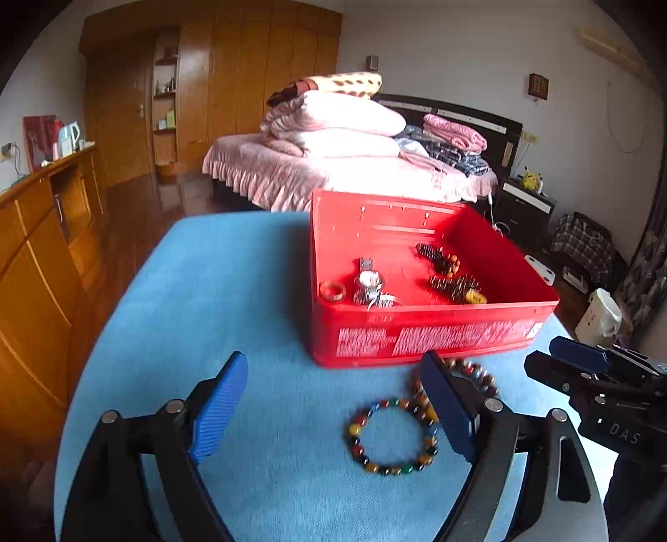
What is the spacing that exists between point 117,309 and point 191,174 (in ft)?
10.295

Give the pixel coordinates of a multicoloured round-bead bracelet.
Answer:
(389, 436)

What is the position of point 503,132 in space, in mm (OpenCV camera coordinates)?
(1583, -1411, 1684)

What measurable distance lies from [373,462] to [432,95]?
10.222ft

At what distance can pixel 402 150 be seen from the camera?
1351mm

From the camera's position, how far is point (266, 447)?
14.2 cm

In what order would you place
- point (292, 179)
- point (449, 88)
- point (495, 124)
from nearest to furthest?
point (292, 179), point (495, 124), point (449, 88)

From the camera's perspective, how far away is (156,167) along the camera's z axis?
2.525m

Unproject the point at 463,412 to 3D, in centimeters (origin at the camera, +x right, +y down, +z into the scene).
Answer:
(4.2, 4.1, 6.8)

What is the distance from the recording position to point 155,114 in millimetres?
2073

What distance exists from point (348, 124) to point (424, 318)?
114.1 centimetres

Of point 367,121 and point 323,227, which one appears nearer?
point 323,227

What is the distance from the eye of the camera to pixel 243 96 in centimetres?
245.7

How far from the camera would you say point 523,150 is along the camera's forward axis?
1.638m

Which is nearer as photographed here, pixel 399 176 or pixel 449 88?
pixel 399 176

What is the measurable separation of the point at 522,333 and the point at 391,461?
176 mm

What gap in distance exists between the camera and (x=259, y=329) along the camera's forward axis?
223 millimetres

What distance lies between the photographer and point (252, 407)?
16.5 centimetres
